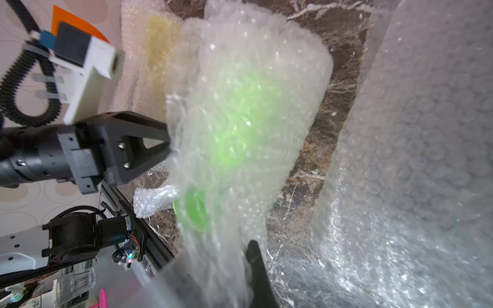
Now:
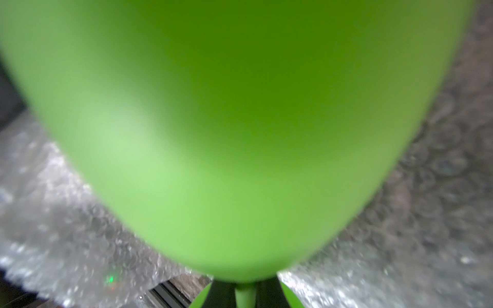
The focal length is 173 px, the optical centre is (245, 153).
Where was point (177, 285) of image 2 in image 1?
[173, 251]
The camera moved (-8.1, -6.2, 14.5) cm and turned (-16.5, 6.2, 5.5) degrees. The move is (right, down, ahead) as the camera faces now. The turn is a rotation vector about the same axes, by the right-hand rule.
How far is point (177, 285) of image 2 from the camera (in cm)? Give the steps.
Same point in image 1: (173, 251)
Lens distortion: small, but non-square pixels can throw off triangulation
Estimated depth ≈ 21.9 cm
